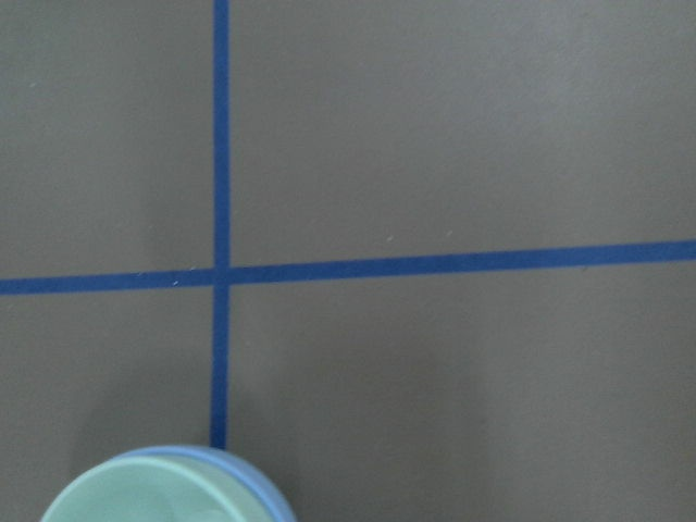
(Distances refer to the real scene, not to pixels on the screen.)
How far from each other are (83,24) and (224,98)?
0.115 metres

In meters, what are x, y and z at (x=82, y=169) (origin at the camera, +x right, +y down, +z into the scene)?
(-0.168, -0.057, 0.317)

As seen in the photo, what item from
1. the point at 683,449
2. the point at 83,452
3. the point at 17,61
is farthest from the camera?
the point at 17,61

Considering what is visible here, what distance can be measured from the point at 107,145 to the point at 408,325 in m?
0.218

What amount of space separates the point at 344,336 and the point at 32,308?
199mm

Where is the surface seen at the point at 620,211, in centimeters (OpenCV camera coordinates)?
(14.3, -2.5, 26.3)

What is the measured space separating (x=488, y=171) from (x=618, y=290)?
92mm

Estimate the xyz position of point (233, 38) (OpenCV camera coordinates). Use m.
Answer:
(-0.071, -0.136, 0.308)

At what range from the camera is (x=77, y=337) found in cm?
30.6

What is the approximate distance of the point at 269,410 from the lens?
283mm

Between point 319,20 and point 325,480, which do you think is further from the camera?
point 319,20

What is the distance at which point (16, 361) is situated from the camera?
311mm

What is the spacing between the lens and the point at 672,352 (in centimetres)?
25.3

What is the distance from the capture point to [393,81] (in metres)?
0.289

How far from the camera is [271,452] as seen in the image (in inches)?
11.03

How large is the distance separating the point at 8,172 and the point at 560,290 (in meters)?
0.347

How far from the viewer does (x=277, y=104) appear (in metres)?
0.299

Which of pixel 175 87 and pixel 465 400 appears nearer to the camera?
pixel 465 400

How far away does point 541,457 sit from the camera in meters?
0.258

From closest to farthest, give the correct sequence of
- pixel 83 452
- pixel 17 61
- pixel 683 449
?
pixel 683 449, pixel 83 452, pixel 17 61

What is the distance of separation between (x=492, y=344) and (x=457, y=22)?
0.182 metres

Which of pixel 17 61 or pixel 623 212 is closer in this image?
pixel 623 212

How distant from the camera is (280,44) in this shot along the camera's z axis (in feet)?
0.992
